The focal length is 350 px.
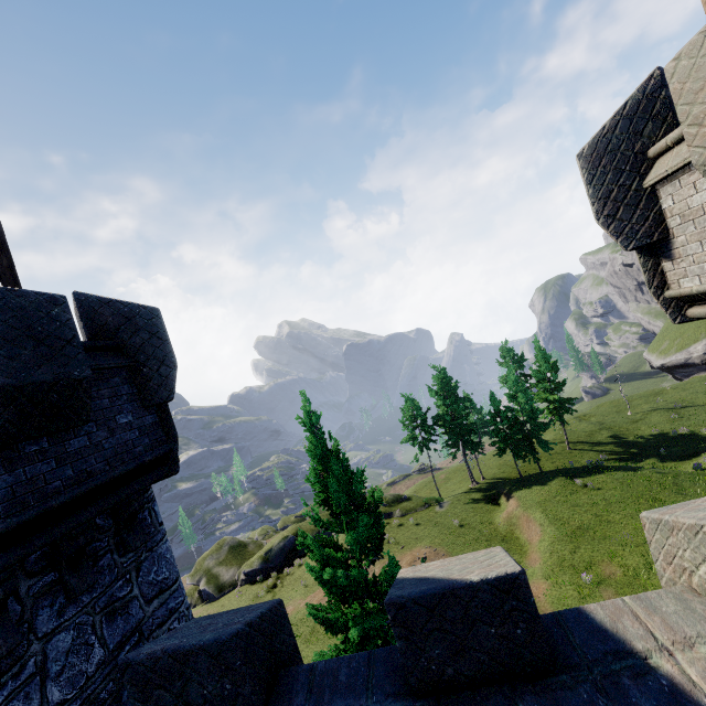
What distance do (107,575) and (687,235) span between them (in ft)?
31.9

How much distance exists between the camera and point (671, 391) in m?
47.3

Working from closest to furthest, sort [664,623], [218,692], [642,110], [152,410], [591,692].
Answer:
[591,692] → [664,623] → [218,692] → [642,110] → [152,410]

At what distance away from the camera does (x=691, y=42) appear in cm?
361

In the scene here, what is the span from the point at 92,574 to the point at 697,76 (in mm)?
9389

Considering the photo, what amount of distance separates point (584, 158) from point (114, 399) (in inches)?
340

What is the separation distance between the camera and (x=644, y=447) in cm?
3616

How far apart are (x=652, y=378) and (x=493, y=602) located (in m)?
97.4

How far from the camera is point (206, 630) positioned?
402 cm

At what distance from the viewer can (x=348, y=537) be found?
9133 millimetres

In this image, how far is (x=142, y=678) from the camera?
374 centimetres

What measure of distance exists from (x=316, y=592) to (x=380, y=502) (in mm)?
27190

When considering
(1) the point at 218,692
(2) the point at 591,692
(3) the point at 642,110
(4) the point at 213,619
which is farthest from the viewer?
(3) the point at 642,110

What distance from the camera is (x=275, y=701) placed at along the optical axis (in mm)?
3854

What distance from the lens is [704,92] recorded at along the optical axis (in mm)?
3629

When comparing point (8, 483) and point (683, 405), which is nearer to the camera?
point (8, 483)

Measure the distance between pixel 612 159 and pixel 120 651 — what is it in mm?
10427

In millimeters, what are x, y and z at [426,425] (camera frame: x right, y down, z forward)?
(7942, 7823, 38219)

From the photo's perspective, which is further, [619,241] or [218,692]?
[619,241]

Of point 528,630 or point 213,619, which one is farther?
point 213,619

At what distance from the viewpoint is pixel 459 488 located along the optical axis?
40344 millimetres

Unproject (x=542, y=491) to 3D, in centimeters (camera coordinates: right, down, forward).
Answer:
(1570, 1149, 2930)

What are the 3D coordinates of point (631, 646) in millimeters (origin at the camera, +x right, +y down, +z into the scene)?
(2560, 2702, 3244)
